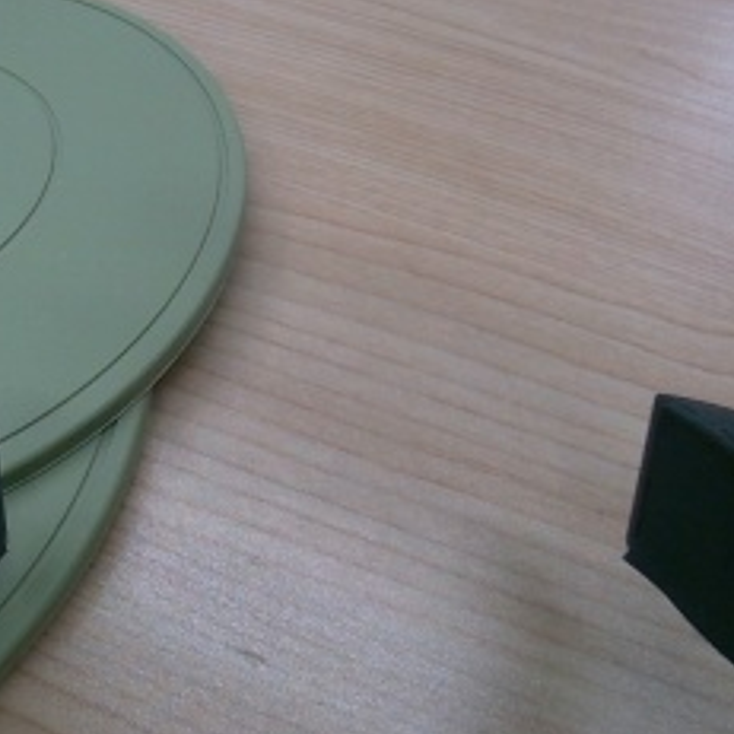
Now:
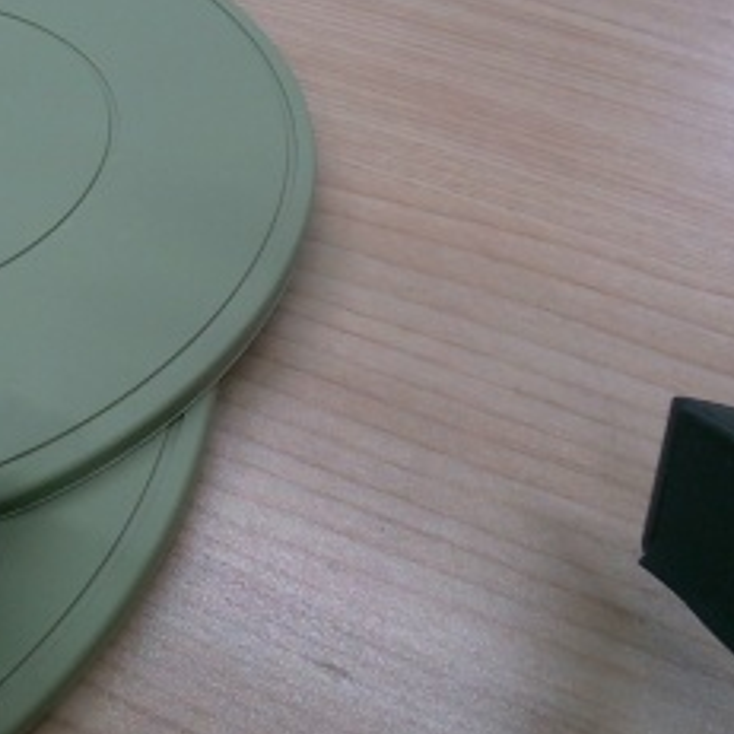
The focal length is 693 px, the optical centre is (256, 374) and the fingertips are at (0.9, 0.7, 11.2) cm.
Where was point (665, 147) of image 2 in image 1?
[582, 169]
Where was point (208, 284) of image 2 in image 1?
[139, 300]
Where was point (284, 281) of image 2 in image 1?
[217, 289]
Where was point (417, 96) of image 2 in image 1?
[351, 121]
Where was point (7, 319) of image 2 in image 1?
out of view
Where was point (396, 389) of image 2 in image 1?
[320, 397]
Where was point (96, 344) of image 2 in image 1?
[34, 356]
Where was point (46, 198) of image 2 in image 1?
out of view
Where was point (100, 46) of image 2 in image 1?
[47, 75]
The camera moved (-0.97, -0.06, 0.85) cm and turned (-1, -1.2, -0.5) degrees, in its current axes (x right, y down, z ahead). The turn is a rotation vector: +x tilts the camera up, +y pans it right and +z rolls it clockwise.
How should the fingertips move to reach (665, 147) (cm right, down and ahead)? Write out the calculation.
Same point in image 1: (582, 169)
Lens distortion: small
Corrected for the turn = (582, 169) rotated by (1, 1.2, 0.5) degrees = (604, 157)
Parallax in x = 604 - 665 = -61 px
Pixels from centre = 604 - 256 = 348 px
Depth = (focal length × move right - pixels from centre × move ahead) / parallax = (693 × (-0.97) - 348 × 0.85) / (-61) = (-672.21 - 295.8) / (-61) = -968.01 / (-61) = 15.9 cm
Right of the camera = (x - centre x) × depth / focal length = (665 - 256) × 15.9 / 693 = 9.4 cm
Down from the camera = (y - centre y) × depth / focal length = (147 - 374) × 15.9 / 693 = -5.2 cm
Offset = (right, down, depth) - fingertips = (9.4, -5.2, 15.9) - (0.9, 0.7, 11.2) = (8.5, -5.9, 4.7) cm
Between the fingers? no
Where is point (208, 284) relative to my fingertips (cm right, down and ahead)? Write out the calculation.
Same point in image 1: (139, 300)
Lens distortion: small
Corrected for the turn = (139, 300) rotated by (1, 1.2, 0.5) degrees = (154, 287)
Parallax in x = 154 - 208 = -54 px
Pixels from centre = 154 - 256 = -102 px
Depth = (focal length × move right - pixels from centre × move ahead) / parallax = (693 × (-0.97) - (-102) × 0.85) / (-54) = (-672.21 - (-86.7)) / (-54) = -585.51 / (-54) = 10.8 cm
Right of the camera = (x - centre x) × depth / focal length = (208 - 256) × 10.8 / 693 = -0.7 cm
Down from the camera = (y - centre y) × depth / focal length = (284 - 374) × 10.8 / 693 = -1.4 cm
Offset = (right, down, depth) - fingertips = (-0.7, -1.4, 10.8) - (0.9, 0.7, 11.2) = (-1.6, -2.1, -0.4) cm
Between the fingers? no
